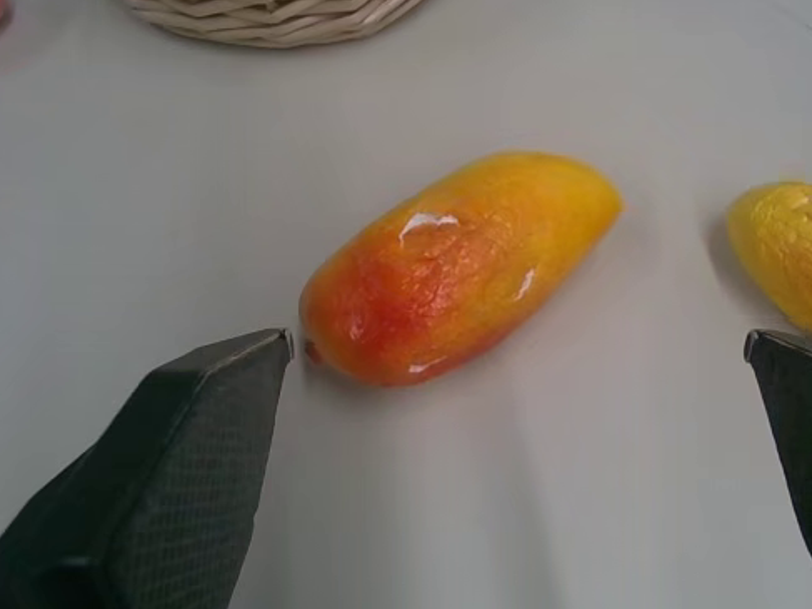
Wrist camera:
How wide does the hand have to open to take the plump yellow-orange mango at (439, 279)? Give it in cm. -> 5.3 centimeters
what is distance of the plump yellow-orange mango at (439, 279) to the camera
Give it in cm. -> 19.8 centimeters
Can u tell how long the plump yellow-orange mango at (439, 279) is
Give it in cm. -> 11.0 centimeters
